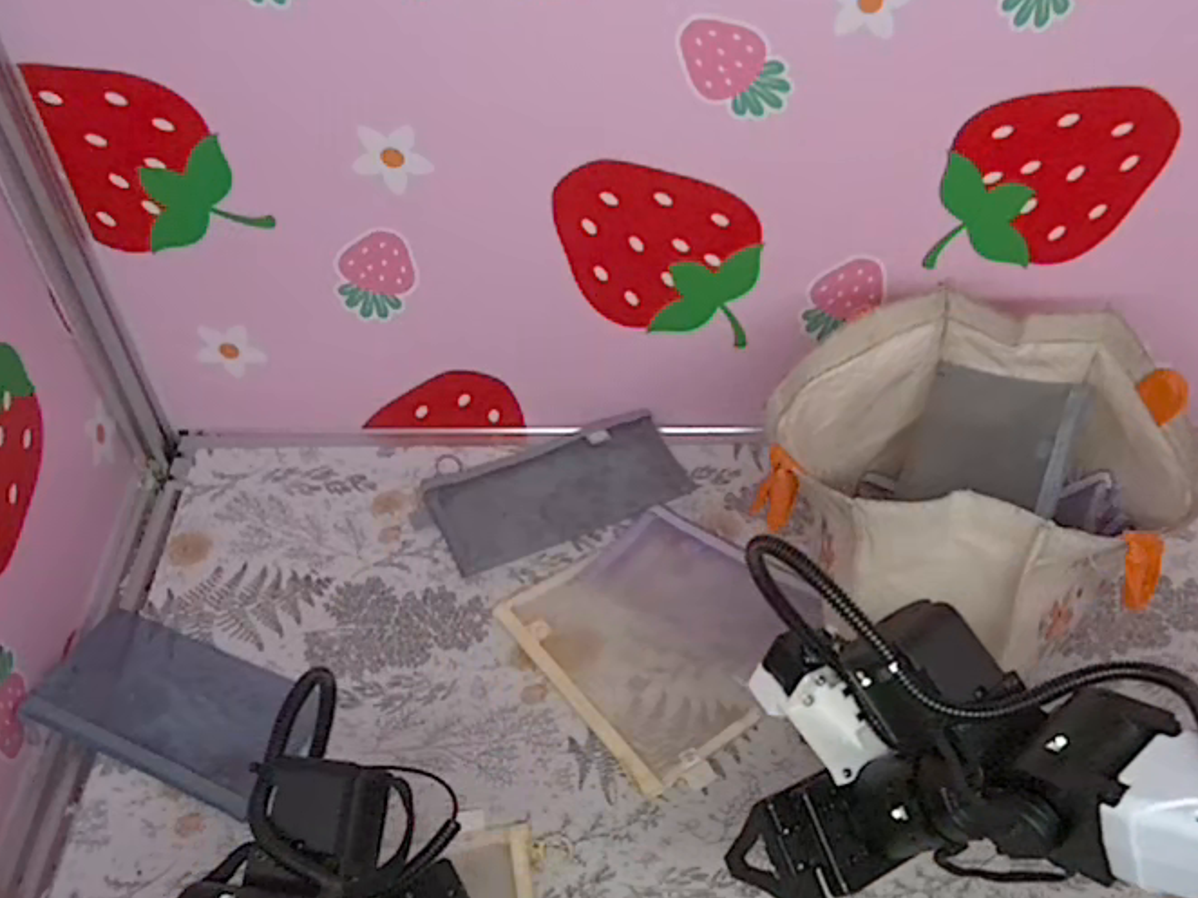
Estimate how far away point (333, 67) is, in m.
0.99
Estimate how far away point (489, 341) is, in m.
1.20
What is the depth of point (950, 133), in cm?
104.2
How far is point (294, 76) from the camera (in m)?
1.00
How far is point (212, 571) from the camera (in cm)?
114.1
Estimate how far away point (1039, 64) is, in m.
0.98
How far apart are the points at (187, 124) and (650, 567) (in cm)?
50.7
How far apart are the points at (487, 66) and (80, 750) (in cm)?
61.3
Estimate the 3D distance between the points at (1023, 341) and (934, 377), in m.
0.08
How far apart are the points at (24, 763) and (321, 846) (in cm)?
51.9
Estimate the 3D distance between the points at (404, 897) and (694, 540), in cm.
45.8
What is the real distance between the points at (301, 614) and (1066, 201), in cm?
72.7
